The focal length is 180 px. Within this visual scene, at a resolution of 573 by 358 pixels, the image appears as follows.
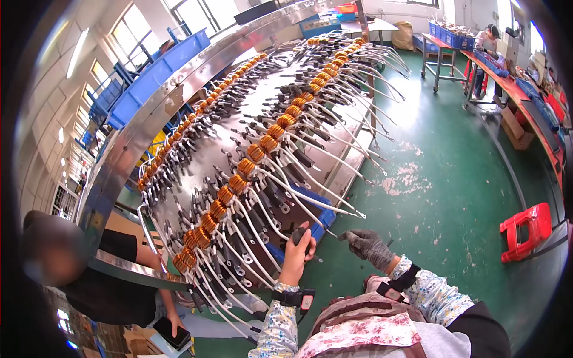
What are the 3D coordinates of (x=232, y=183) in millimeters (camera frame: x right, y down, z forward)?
(-185, 15, 506)

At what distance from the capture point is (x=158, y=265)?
0.488m

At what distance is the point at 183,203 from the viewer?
2.243 feet

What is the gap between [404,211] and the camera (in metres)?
1.236

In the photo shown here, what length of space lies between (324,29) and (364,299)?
260.4 centimetres

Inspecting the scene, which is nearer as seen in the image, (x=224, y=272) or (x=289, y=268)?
(x=289, y=268)

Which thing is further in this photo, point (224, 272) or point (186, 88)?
point (224, 272)

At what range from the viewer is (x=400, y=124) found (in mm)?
1715

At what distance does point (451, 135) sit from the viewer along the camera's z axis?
4.517ft

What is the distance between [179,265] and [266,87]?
3.163 ft

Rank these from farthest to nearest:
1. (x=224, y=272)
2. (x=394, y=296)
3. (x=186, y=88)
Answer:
(x=224, y=272), (x=394, y=296), (x=186, y=88)

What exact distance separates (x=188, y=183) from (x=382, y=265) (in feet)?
2.620

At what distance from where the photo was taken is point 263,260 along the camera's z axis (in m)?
0.413

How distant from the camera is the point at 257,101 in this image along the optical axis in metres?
0.873

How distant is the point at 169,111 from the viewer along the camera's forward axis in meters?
0.253

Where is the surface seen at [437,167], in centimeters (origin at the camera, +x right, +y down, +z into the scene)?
(127.7, -10.0, 130.1)

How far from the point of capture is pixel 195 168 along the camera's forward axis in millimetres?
781

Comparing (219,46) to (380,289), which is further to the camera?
(380,289)

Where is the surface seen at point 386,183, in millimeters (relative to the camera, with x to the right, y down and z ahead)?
(748, 36, 1403)

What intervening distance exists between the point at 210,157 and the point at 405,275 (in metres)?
0.826

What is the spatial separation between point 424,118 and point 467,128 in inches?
23.04

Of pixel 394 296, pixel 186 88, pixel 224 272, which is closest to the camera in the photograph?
pixel 186 88

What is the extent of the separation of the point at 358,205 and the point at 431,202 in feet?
2.086
